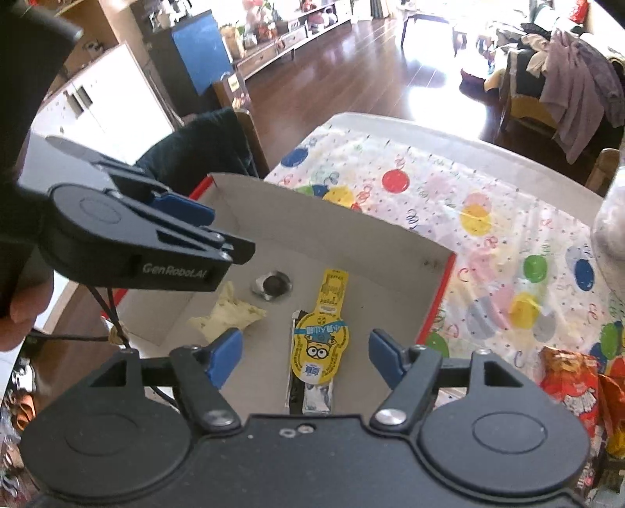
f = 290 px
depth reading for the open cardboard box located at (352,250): 12 inches
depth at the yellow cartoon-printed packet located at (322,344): 11 inches
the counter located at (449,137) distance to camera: 17 inches
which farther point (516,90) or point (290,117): Point (290,117)
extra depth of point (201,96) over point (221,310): 58 inches
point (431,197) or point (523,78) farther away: Point (523,78)
